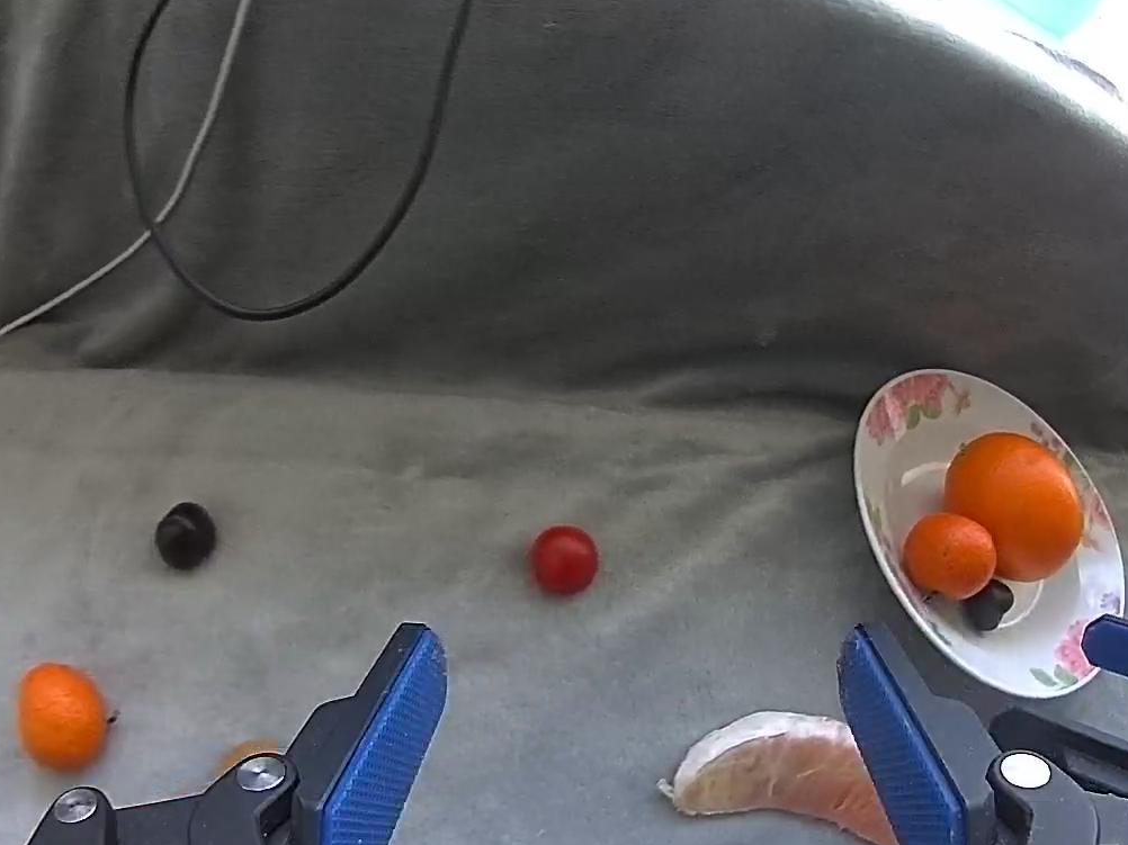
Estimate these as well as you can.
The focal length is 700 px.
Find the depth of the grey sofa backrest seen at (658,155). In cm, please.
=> about 23.8 cm
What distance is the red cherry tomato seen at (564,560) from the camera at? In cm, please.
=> about 24.4 cm
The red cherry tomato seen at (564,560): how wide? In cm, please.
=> about 2.6 cm
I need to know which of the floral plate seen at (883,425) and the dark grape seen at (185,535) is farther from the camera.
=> the floral plate
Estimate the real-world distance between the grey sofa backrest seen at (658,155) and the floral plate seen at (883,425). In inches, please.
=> about 6.5 in
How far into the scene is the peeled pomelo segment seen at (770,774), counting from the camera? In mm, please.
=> about 222 mm
